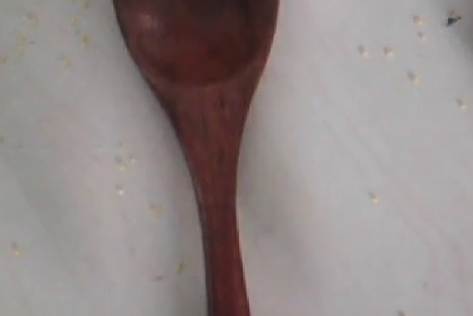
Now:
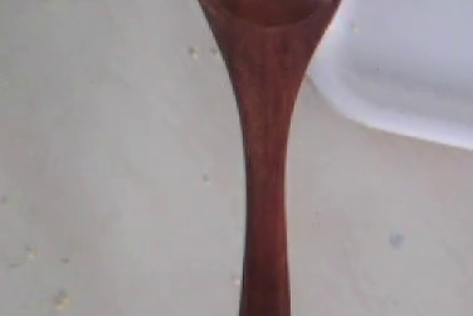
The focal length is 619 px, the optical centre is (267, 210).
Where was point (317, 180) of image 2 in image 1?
out of view
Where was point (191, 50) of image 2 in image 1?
[360, 47]
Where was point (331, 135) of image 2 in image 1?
out of view
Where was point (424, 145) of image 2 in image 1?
out of view
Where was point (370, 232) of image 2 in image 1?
out of view
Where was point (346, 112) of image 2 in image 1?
out of view
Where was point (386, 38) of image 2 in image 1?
out of view
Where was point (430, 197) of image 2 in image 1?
out of view
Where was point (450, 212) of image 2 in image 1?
out of view
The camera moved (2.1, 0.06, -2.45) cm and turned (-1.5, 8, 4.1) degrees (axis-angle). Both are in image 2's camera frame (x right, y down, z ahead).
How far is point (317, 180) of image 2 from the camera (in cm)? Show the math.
Same point in image 1: out of view, so can't triangulate
Depth ~ 18.1 cm
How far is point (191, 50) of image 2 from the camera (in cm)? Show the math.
Same point in image 1: (360, 47)
Lens distortion: small
Corrected for the turn = (360, 47) rotated by (1.5, -8, -4.1) degrees = (261, 28)
Disparity in x = 261 - 191 = 70 px
Pixels from centre = 261 - 267 = -6 px
Depth = (focal length * move right - pixels from centre * move ahead) / disparity = (619 * 2.1 - (-6) * (-2.45)) / 70 = (1299.9 - 14.7) / 70 = 1285.2 / 70 = 18.4 cm
